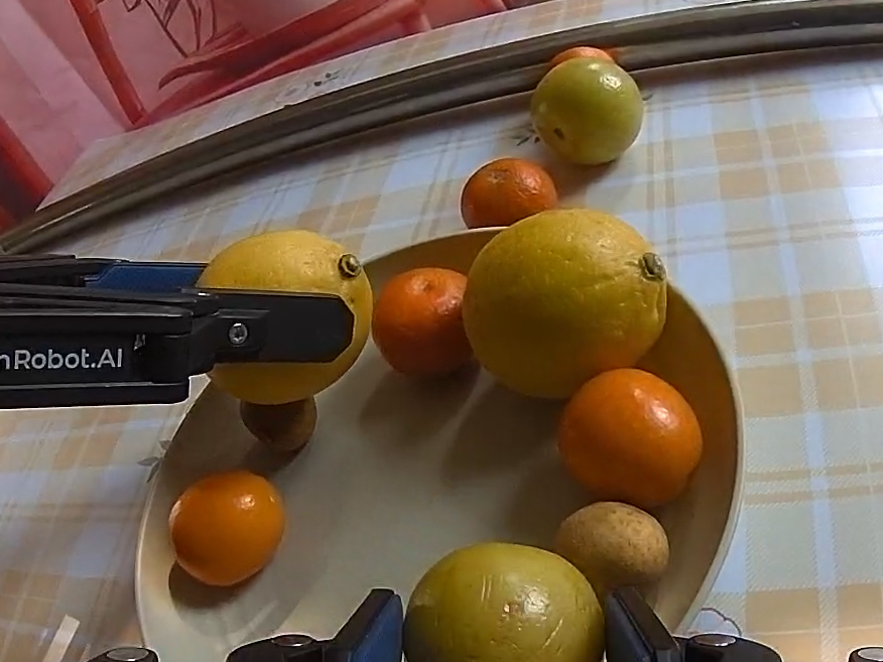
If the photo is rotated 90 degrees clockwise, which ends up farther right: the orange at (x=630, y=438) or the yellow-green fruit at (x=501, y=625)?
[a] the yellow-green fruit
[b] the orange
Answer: [b]
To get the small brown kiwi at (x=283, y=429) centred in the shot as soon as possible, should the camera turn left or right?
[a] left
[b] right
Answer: [a]
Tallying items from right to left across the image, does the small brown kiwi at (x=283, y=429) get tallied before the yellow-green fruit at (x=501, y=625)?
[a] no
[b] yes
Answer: [a]
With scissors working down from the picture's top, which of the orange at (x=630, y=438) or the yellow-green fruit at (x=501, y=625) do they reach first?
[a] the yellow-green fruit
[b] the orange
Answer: [b]
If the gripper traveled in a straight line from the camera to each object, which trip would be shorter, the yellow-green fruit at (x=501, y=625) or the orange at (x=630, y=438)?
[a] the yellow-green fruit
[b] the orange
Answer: [a]
